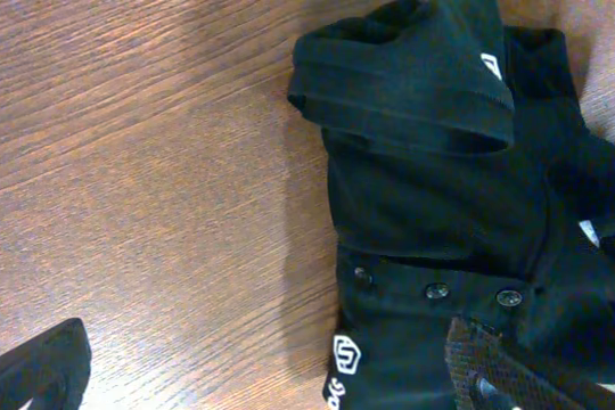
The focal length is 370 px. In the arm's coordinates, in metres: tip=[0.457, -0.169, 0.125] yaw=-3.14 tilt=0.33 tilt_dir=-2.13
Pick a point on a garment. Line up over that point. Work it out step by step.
Garment: at (473, 171)
Going straight down, the gripper lands at: (229, 223)
Error right in the picture ~ 0.120 m
Error up in the picture ~ 0.036 m
Picture right, in the arm's axes = (cos(yaw), sin(yaw)) = (cos(-3.14), sin(-3.14)) = (-1.000, -0.002)
Picture up, in the arm's axes = (-sin(yaw), cos(yaw)) = (0.002, -1.000)
Move = error right * picture right + error up * picture up = 0.120 * (-1.000, -0.002) + 0.036 * (0.002, -1.000) = (-0.120, -0.036) m
New position = tip + move = (0.457, -0.169) + (-0.120, -0.036) = (0.337, -0.205) m
Length of the move = sqrt((-0.120)**2 + (-0.036)**2) = 0.125 m
Lined up before the move (within 0.02 m)? 0.125 >= 0.02, so no
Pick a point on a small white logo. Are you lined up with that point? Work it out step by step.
Small white logo: at (346, 352)
Going straight down, the gripper lands at: (229, 223)
Error right in the picture ~ 0.066 m
Error up in the picture ~ -0.073 m
Picture right, in the arm's axes = (cos(yaw), sin(yaw)) = (cos(-3.14), sin(-3.14)) = (-1.000, -0.002)
Picture up, in the arm's axes = (-sin(yaw), cos(yaw)) = (0.002, -1.000)
Move = error right * picture right + error up * picture up = 0.066 * (-1.000, -0.002) + (-0.073) * (0.002, -1.000) = (-0.066, 0.073) m
New position = tip + move = (0.457, -0.169) + (-0.066, 0.073) = (0.391, -0.096) m
Length of the move = sqrt((-0.066)**2 + 0.073**2) = 0.098 m
Lined up (within 0.02 m)? 0.098 >= 0.02, so no
